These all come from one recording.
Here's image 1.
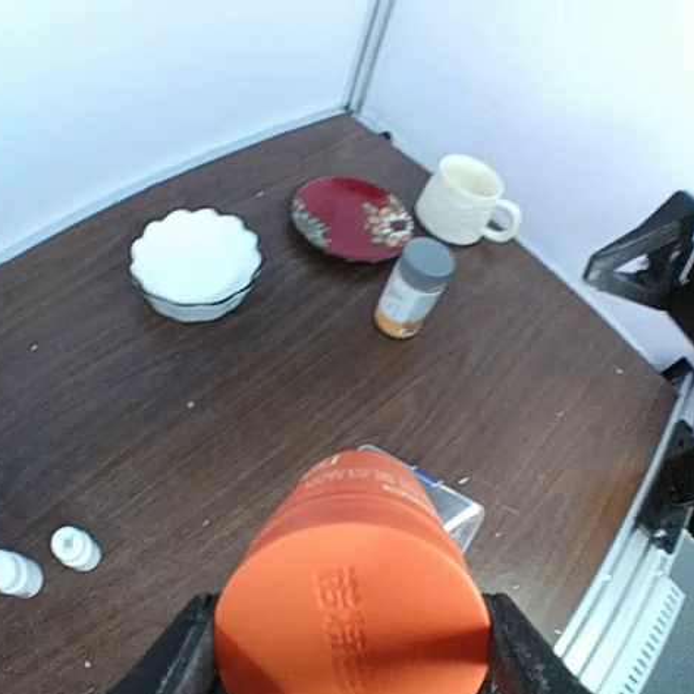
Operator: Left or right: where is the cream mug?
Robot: right
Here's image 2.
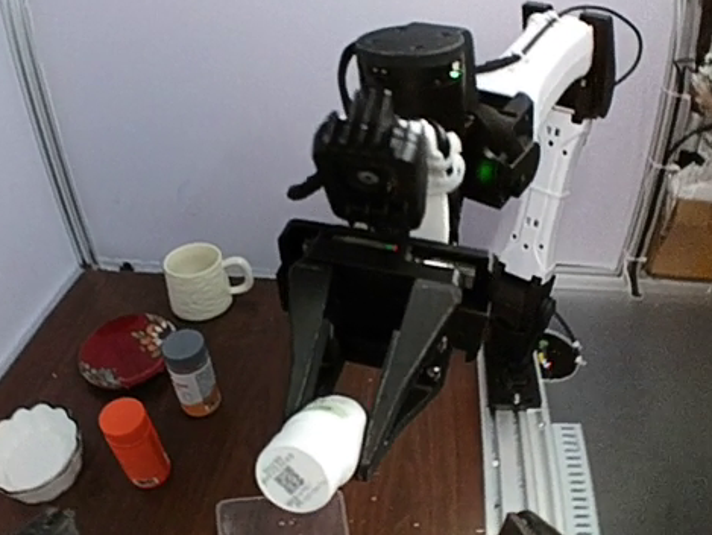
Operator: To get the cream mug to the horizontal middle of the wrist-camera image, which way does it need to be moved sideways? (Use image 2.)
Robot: right
